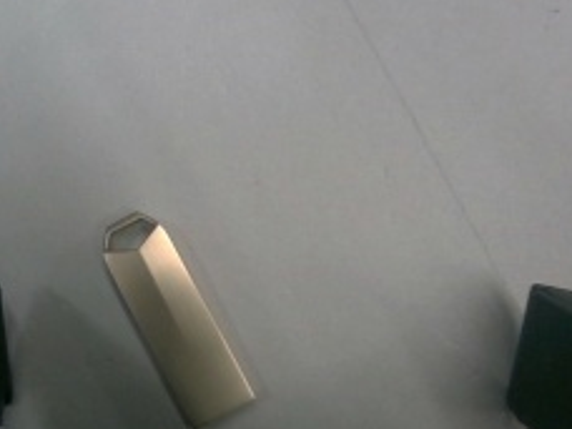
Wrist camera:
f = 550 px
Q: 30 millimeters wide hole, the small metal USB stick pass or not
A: yes
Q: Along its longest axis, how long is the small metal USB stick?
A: 39 millimeters
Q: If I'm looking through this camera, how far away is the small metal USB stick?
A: 98 millimeters
